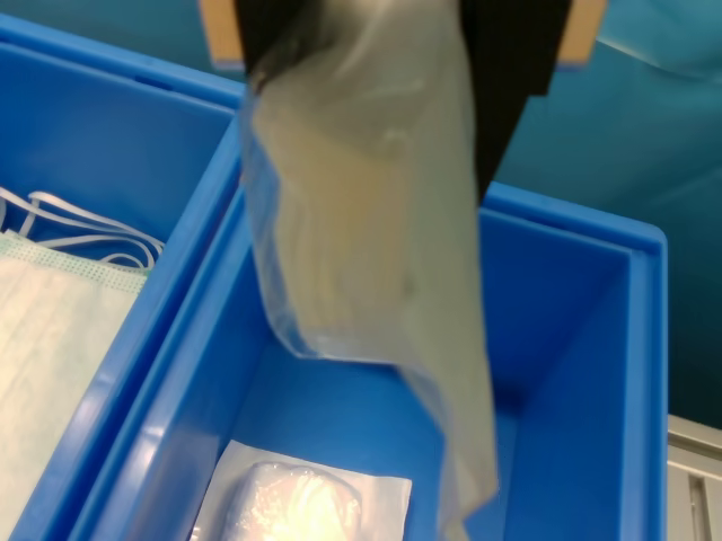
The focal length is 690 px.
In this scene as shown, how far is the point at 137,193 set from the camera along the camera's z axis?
334 millimetres

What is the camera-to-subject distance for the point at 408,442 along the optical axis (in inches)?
13.44

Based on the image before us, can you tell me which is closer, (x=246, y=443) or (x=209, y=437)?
(x=209, y=437)

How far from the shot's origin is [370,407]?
35.0 cm

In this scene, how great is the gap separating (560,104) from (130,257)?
0.26m

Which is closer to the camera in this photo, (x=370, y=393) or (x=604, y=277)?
(x=604, y=277)

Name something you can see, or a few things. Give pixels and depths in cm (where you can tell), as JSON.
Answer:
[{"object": "end bin", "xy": [564, 373], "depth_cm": 30.3}, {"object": "cotton packet", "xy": [371, 259]}]

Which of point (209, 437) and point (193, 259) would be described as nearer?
point (193, 259)

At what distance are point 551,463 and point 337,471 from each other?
9.7cm

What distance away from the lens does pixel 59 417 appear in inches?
12.33

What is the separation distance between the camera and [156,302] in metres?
0.22

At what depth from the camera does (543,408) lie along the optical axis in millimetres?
318

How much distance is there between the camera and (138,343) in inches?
8.43

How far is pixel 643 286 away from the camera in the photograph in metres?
0.26

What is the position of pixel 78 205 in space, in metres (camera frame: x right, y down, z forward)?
(-0.145, -0.032, 0.357)

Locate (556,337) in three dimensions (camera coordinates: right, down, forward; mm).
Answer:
(86, 31, 314)

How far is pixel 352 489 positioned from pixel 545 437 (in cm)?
8.5

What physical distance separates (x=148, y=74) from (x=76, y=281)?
136mm
